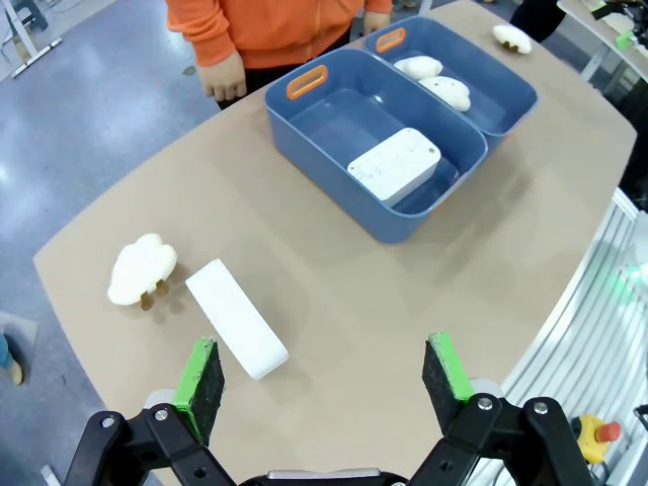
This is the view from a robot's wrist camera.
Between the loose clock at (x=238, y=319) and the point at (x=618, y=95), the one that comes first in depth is the loose clock at (x=238, y=319).
